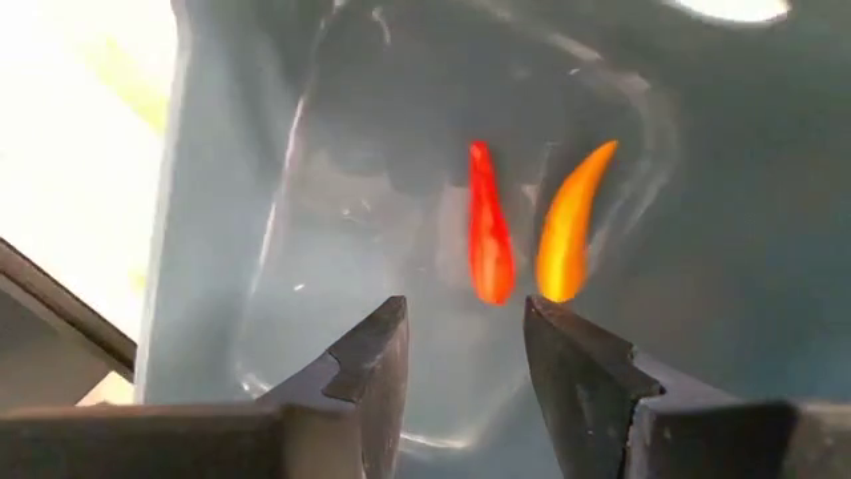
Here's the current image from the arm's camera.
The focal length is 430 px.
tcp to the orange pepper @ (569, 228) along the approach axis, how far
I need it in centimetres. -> Around 3.5 cm
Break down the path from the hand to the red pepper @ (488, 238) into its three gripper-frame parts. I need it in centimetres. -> 0.8 cm right, then 0.7 cm up, then 3.6 cm forward
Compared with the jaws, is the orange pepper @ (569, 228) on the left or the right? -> Right
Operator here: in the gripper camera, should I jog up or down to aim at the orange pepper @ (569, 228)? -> Up
